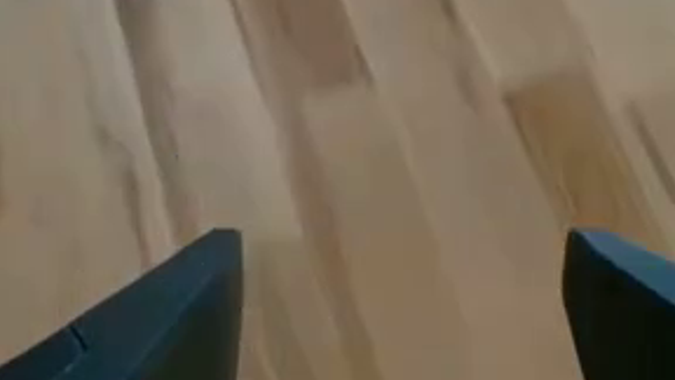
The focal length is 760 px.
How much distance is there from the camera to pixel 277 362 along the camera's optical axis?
0.849 ft

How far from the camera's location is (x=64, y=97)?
0.289m

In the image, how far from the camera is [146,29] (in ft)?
0.986

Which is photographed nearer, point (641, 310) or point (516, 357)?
point (641, 310)

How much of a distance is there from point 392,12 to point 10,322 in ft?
0.598

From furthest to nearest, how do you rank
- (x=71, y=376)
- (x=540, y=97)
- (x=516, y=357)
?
(x=540, y=97) > (x=516, y=357) > (x=71, y=376)

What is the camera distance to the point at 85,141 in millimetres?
283

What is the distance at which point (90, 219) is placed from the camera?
10.76 inches

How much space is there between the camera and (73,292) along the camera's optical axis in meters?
0.265

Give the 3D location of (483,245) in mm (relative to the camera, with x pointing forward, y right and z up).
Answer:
(274, 52, -19)

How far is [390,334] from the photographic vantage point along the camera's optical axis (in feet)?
0.861

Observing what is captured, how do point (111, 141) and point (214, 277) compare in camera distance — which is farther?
point (111, 141)

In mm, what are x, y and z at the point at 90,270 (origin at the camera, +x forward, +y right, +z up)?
(267, -86, -28)

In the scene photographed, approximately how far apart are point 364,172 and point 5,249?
0.130 metres

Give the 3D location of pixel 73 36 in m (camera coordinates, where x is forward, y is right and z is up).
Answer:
(0.299, -0.105, 0.061)

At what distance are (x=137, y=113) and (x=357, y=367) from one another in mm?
124

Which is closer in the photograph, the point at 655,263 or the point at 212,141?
the point at 655,263

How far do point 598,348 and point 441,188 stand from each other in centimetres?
18.7

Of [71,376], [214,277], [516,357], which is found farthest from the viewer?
[516,357]

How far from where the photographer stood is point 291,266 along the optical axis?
0.270m

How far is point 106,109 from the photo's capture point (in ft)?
0.945

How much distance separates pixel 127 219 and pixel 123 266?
1.7 centimetres

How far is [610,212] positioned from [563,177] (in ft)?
0.068
